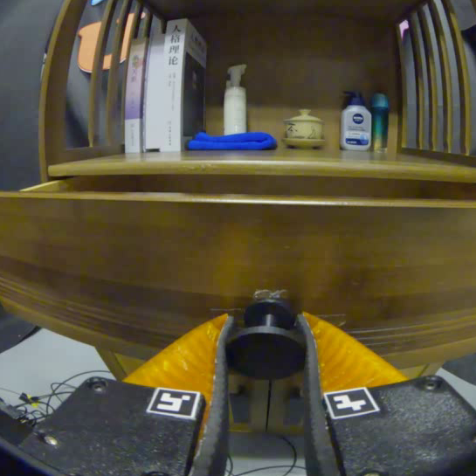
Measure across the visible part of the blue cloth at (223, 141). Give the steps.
True size ≈ 14.1 cm
Edges: (189, 141), (275, 141)
Size in pixels = 275 − 189 = 86 px
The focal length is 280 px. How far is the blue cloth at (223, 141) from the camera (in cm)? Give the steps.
Depth = focal length × true size ÷ size in pixels = 280 × 14.1 ÷ 86 = 45.9 cm
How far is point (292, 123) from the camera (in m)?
0.507
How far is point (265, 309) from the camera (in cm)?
12.1
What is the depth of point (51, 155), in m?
0.253
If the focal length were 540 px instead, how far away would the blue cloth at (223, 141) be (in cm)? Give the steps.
Depth = focal length × true size ÷ size in pixels = 540 × 14.1 ÷ 86 = 88.5 cm
